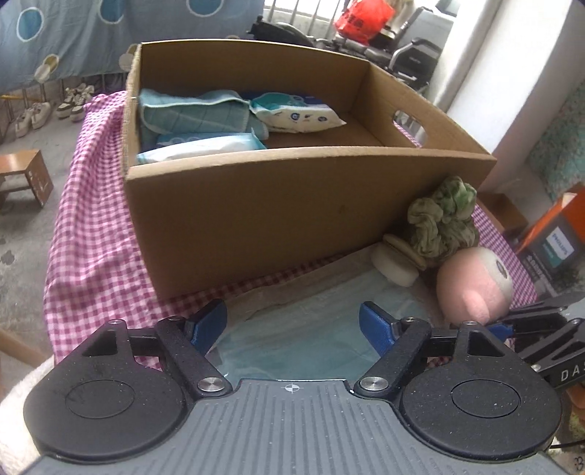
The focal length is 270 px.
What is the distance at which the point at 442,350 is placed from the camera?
7.9cm

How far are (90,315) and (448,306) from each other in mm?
275

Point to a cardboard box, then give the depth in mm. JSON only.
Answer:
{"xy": [256, 204], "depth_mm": 139}

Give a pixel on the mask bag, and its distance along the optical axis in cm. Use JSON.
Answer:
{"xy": [303, 329], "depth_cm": 19.2}

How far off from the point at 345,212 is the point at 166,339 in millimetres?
141

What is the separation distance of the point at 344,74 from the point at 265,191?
0.357 metres

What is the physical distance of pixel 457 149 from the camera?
29.3cm

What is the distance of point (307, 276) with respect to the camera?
0.221 m

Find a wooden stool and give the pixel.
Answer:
(23, 175)

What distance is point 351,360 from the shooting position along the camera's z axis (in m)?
0.184

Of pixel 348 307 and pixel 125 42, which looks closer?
pixel 348 307

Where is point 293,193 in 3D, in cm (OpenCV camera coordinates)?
(0.0, -2.5, 14.6)

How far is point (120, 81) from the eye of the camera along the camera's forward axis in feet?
3.805

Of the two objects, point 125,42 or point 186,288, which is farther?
point 125,42

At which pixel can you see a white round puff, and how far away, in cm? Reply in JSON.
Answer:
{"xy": [395, 265], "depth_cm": 21.6}

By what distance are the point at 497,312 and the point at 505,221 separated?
1.059 m

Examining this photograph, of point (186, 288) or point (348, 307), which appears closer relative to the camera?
point (186, 288)

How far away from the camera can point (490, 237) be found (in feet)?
1.138

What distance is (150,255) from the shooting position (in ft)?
0.435

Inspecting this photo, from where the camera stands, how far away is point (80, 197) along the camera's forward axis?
7.37 inches

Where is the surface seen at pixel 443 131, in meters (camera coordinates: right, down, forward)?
(0.199, -0.145, 0.306)

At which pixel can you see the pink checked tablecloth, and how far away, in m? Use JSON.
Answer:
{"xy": [91, 237], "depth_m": 0.183}
